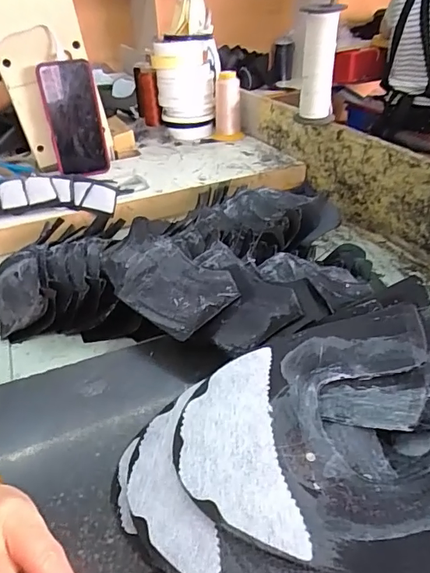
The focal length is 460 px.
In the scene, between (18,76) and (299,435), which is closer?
(299,435)

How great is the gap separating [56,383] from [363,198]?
470 mm

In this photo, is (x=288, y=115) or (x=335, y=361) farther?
(x=288, y=115)

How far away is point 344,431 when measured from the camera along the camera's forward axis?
0.270m

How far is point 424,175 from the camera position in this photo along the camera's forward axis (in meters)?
0.522

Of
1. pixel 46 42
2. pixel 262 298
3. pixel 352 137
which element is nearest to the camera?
pixel 262 298

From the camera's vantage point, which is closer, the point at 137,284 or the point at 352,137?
the point at 137,284

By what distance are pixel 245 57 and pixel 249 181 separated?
1.730 meters

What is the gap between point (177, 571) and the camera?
227 mm

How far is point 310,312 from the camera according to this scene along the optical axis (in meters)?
0.349

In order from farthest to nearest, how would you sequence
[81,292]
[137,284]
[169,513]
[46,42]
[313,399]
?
[46,42] → [81,292] → [137,284] → [313,399] → [169,513]

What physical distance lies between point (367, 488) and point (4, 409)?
0.272 m

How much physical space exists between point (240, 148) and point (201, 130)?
0.103 metres

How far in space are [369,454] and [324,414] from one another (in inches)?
1.30

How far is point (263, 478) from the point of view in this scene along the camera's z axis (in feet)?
0.808

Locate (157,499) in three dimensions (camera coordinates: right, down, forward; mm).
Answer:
(-34, 123, 260)

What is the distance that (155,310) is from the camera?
391mm

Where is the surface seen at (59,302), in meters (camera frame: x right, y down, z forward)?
(-0.159, 0.016, 0.461)

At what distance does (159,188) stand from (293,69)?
5.790 feet

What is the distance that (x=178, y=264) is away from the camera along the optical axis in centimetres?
40.5

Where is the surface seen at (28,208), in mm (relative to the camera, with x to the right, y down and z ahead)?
(-258, -108, 629)

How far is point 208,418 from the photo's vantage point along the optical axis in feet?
0.920

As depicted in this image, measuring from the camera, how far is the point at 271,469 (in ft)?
0.820
